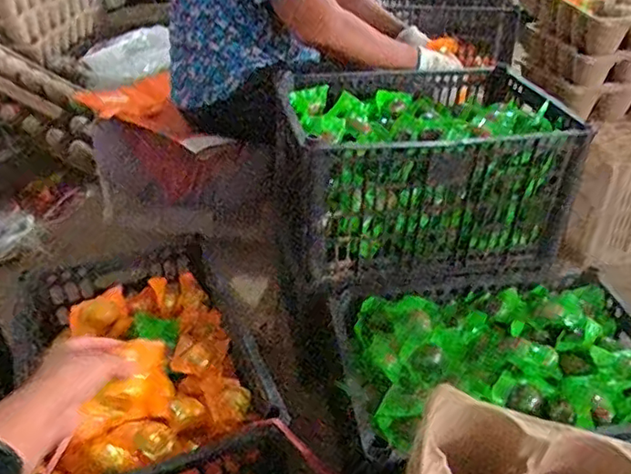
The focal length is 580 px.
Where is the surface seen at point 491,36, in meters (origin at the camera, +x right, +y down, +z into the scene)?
(0.459, -0.520, 1.508)

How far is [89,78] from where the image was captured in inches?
63.09

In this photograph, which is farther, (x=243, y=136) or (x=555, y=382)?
(x=243, y=136)

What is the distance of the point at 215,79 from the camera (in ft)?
3.831

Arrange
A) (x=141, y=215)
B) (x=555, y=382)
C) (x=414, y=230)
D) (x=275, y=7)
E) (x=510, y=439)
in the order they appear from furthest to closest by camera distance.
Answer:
(x=141, y=215)
(x=275, y=7)
(x=414, y=230)
(x=555, y=382)
(x=510, y=439)

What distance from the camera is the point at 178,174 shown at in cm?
126.8

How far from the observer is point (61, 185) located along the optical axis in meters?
1.515

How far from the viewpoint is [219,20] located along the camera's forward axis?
112.0cm

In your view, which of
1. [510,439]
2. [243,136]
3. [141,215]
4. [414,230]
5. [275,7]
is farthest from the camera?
[141,215]

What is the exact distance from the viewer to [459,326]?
32.93 inches

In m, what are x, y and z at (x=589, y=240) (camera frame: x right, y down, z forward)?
(0.611, 0.007, 1.293)

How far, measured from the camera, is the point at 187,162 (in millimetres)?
1246

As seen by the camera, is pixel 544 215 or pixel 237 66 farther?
pixel 237 66

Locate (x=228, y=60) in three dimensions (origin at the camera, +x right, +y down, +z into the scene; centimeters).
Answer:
(-17.3, -35.0, 114.9)

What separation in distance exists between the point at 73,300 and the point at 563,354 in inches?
29.18

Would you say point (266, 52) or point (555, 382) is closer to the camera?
point (555, 382)

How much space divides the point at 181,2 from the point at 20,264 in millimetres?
673

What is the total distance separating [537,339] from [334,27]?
668 mm

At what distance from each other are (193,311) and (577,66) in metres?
0.985

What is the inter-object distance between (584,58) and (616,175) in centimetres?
26.9

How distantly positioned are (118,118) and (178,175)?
169mm

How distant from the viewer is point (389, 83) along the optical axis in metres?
1.049

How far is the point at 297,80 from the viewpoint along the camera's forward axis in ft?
3.282
